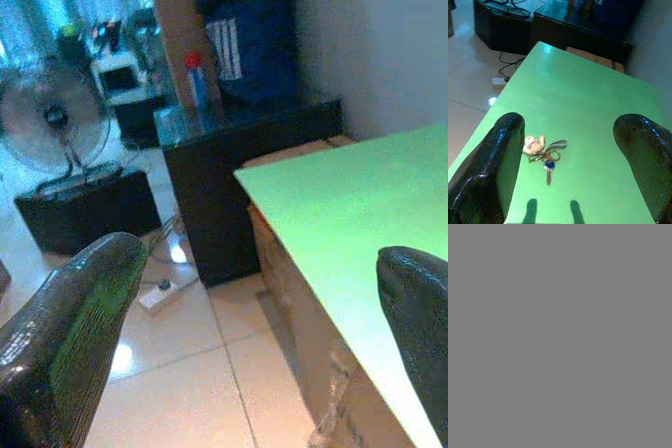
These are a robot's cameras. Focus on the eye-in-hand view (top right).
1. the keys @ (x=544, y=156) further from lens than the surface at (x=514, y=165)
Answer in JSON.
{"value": true}
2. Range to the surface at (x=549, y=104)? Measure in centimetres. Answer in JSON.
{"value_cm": 42.4}
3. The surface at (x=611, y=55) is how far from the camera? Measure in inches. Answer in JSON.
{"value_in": 36.4}
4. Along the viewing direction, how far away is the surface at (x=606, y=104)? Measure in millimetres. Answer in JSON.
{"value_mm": 483}
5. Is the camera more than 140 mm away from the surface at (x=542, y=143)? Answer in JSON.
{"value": true}
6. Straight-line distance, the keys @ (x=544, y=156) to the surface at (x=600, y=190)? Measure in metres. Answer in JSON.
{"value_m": 0.108}
